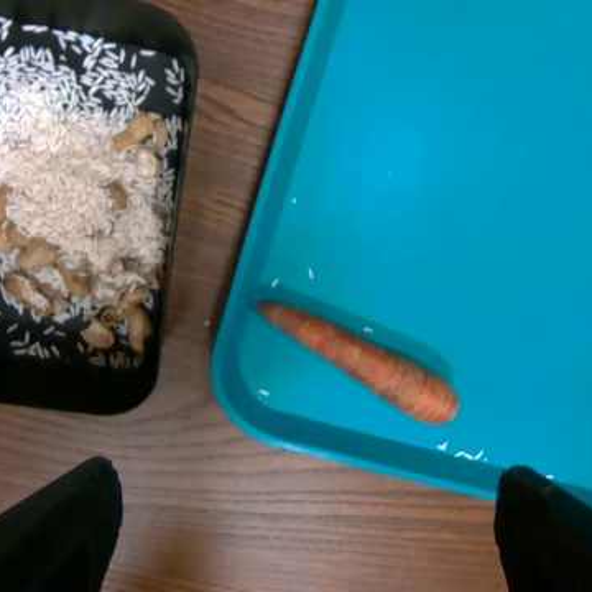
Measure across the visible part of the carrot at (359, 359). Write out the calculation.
Real size ≈ 12.3 cm
Edges: (259, 304), (456, 413)
Apparent size = √((456 - 259)² + (413 - 304)²) = 225 px
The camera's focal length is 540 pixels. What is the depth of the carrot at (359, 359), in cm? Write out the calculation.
Distance = focal length · real size / apparent size = 540 · 12.3 / 225 = 29.5 cm
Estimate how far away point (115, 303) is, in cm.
27.9
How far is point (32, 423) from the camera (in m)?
0.296
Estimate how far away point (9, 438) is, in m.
0.296
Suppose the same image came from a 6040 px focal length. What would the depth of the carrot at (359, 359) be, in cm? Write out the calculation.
Distance = focal length · real size / apparent size = 6040 · 12.3 / 225 = 330.2 cm
